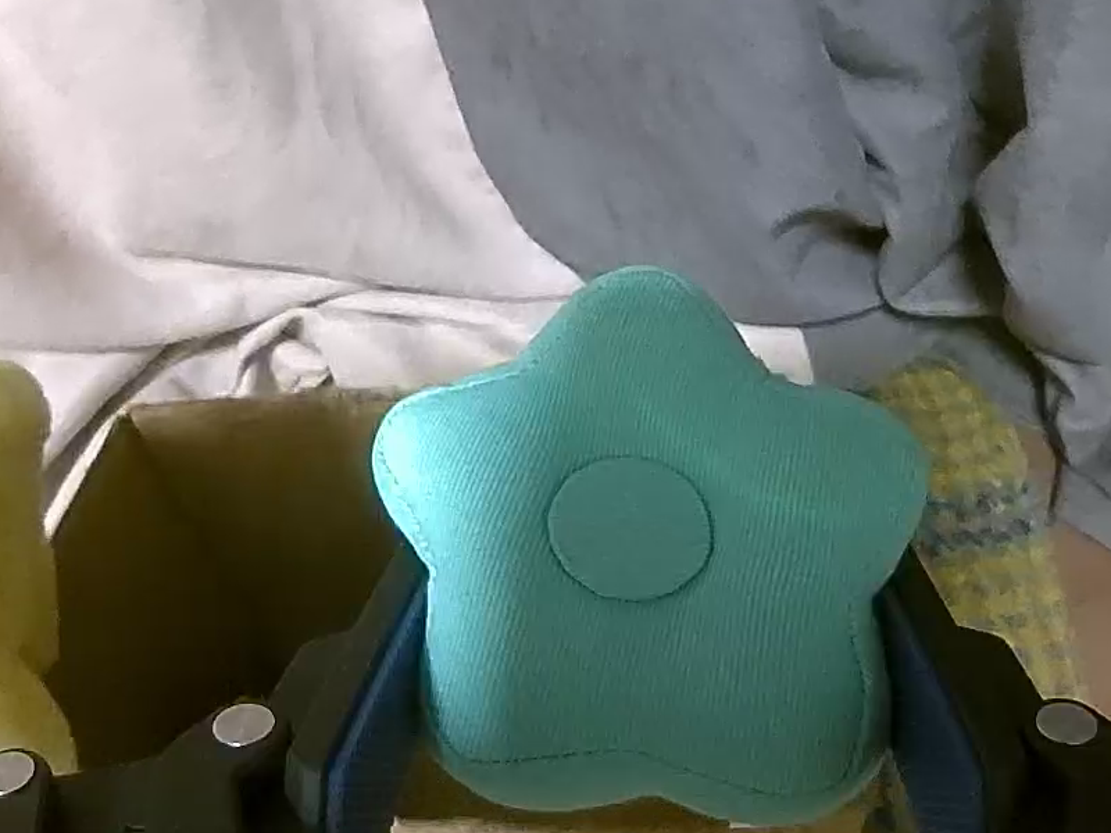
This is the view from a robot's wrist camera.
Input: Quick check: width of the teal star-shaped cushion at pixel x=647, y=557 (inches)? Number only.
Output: 2.5
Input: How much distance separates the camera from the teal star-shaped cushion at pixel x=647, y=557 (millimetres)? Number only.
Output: 100
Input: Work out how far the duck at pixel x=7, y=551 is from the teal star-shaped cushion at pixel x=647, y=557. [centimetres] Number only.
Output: 12.9
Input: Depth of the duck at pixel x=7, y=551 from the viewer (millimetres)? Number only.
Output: 129
